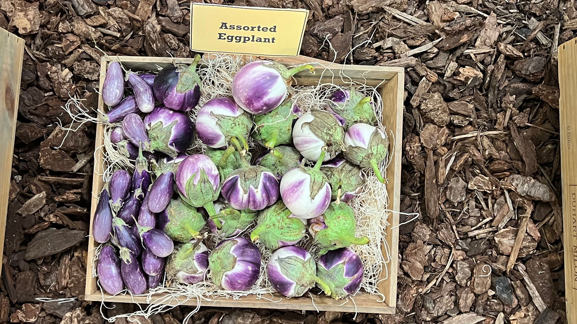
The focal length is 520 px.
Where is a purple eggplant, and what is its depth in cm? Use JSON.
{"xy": [178, 86], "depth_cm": 82.6}
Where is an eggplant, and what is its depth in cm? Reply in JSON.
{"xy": [102, 218], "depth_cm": 83.6}
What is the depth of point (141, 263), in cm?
84.1
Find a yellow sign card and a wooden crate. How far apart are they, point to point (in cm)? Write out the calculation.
Yellow sign card: at (247, 29), depth ≈ 84.8 cm
Wooden crate: at (394, 185), depth ≈ 86.1 cm
Gap across the image ≈ 35.3 cm
Depth gap = 86.1 - 84.8 = 1.3 cm
Distance = √(gap across the image² + depth gap²) = √(35.3² + 1.3²) = 35.3 cm
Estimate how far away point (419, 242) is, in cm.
93.0
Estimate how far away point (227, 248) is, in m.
0.813
